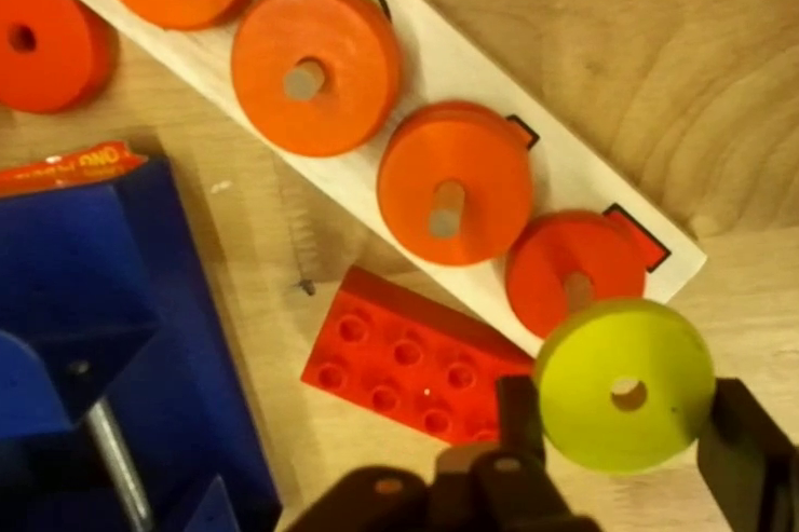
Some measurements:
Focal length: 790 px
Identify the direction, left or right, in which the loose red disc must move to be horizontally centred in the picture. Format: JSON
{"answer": "right"}
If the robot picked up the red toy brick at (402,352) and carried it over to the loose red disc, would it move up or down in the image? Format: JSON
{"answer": "up"}
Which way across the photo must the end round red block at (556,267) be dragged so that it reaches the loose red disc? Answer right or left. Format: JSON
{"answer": "left"}
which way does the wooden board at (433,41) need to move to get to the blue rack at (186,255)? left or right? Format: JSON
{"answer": "left"}
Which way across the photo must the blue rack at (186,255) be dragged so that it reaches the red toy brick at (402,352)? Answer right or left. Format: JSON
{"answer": "right"}
